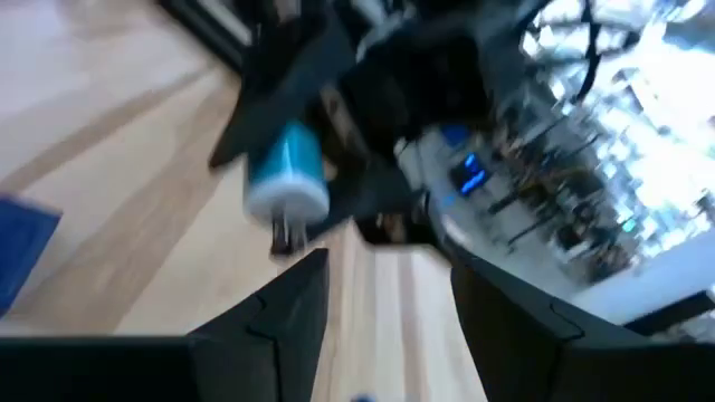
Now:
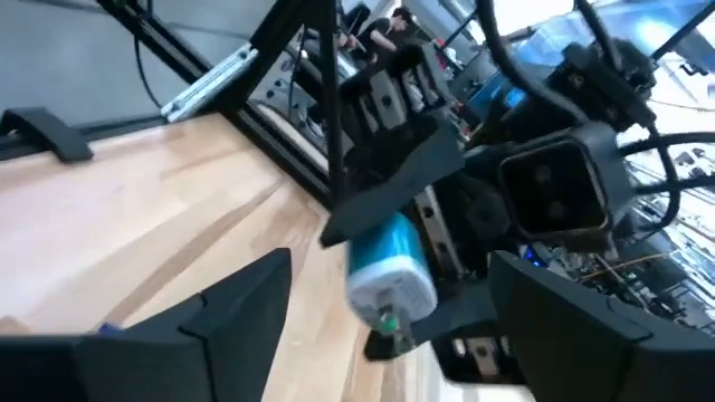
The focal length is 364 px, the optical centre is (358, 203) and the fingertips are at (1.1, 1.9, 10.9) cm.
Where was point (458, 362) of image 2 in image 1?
[376, 231]
